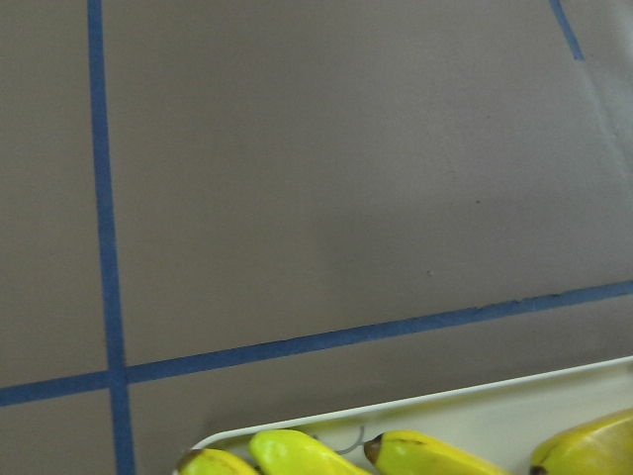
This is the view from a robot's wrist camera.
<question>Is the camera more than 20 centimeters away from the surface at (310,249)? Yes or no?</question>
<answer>Yes</answer>
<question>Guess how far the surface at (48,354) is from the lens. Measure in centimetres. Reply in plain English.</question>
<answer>I'd say 26.2 centimeters.</answer>
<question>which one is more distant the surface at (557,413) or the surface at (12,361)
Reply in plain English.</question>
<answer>The surface at (557,413).</answer>
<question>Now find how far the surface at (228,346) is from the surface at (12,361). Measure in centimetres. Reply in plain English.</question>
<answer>Just about 12.0 centimeters.</answer>
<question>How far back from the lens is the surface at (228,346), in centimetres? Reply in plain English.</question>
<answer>Looks like 28.0 centimeters.</answer>
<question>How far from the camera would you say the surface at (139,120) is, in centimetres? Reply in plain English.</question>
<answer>It's roughly 31.7 centimeters from the lens.</answer>
